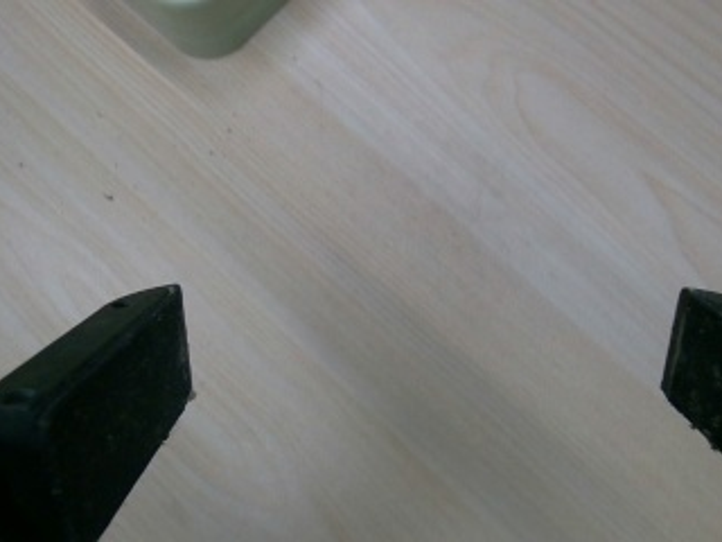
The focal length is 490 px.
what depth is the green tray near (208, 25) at 7.7 inches.
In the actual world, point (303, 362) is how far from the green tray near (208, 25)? 5.4 inches.
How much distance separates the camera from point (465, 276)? 7.7 inches.
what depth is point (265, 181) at 8.0 inches.
